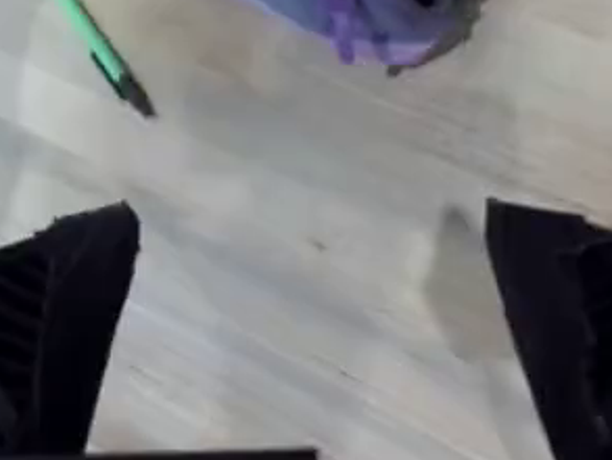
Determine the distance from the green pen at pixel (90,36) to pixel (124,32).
~2.3 cm
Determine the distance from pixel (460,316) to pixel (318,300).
~8.5 cm
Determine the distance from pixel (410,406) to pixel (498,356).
~5.9 cm
